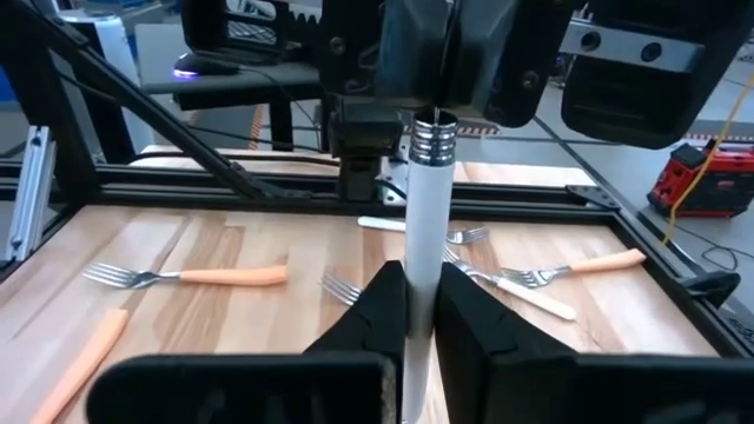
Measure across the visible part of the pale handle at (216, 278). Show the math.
Physical size ≈ 11.3 cm
Edge pixels: (179, 280), (286, 275)
Size in the image = √((286 - 179)² + (280 - 275)²) = 107 px
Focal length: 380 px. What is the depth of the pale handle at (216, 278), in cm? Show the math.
Depth = focal length · physical size / size in the image = 380 · 11.3 / 107 = 40.1 cm
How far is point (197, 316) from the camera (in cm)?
36.7
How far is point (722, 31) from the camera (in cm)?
11.8
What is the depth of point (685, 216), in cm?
215.6
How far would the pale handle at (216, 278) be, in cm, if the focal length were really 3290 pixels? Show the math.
Depth = focal length · physical size / size in the image = 3290 · 11.3 / 107 = 347.4 cm
